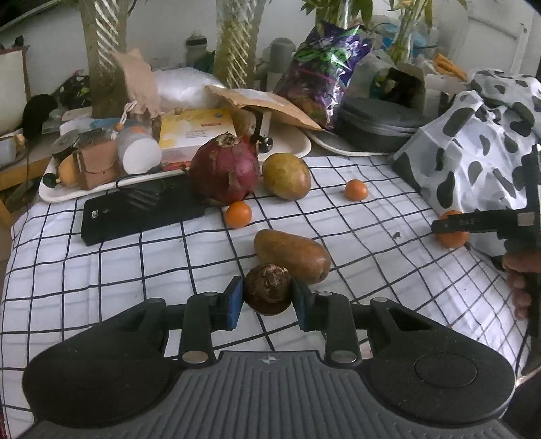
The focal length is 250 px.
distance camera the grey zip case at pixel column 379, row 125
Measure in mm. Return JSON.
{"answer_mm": 362}
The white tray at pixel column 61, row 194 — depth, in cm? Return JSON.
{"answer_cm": 25}
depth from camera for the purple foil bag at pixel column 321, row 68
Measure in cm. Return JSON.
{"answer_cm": 36}
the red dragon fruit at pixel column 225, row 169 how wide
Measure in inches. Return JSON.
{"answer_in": 3}
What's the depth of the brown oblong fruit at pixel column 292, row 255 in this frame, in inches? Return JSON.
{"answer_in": 8}
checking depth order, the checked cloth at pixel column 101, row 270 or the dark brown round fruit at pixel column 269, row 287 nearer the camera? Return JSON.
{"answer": "dark brown round fruit"}
